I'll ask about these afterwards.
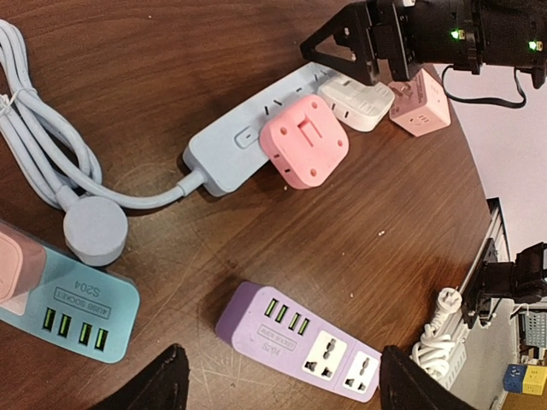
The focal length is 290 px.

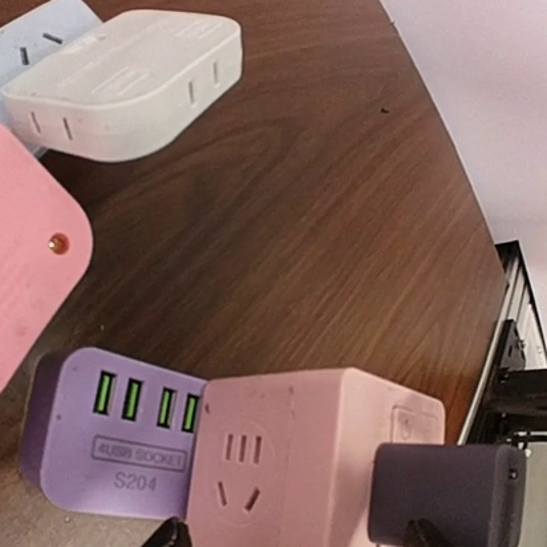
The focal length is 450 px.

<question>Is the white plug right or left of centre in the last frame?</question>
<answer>left</answer>
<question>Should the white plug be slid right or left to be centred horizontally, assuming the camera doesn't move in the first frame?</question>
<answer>left</answer>
